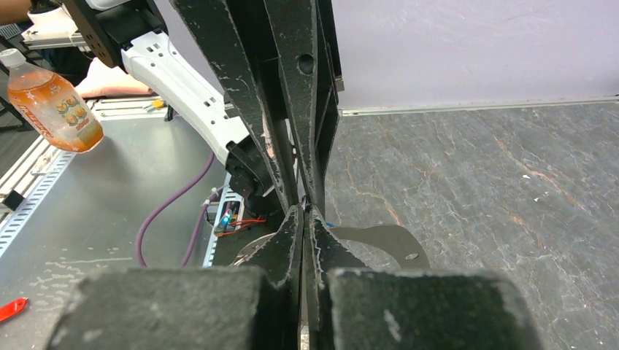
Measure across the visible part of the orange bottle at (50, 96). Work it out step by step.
Physical size ≈ 10.0 cm
Opposite edges: (27, 118), (67, 81)
Size in pixels = √((67 - 27)² + (118 - 81)²) = 54 px
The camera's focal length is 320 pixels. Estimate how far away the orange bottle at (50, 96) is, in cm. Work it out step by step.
Depth = focal length · physical size / size in pixels = 320 · 10.0 / 54 = 59.3 cm
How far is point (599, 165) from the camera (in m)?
0.518
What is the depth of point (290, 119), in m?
0.153
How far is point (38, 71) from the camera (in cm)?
54.7
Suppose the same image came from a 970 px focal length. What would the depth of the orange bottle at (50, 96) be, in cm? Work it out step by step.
Depth = focal length · physical size / size in pixels = 970 · 10.0 / 54 = 179.6 cm
